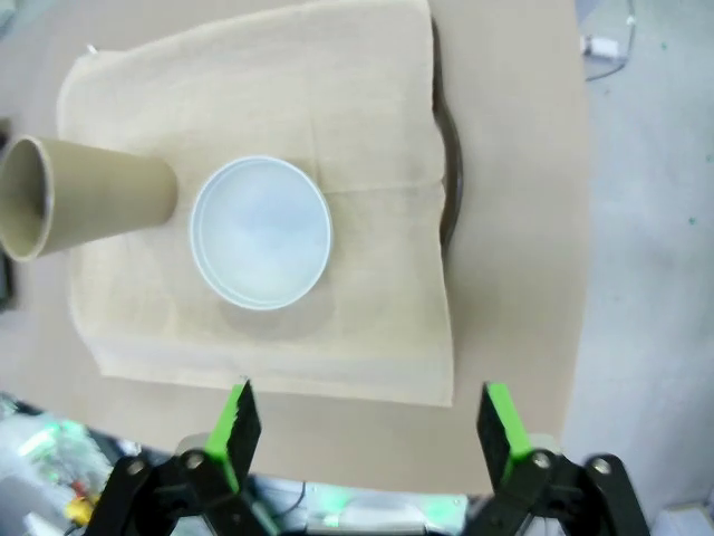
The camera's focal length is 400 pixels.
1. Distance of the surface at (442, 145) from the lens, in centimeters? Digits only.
29
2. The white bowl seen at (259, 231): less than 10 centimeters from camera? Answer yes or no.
no
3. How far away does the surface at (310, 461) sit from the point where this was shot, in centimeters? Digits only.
38
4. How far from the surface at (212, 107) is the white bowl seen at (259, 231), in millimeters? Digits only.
124
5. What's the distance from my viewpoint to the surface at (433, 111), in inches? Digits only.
11
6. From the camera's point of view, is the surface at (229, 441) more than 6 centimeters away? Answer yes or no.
yes
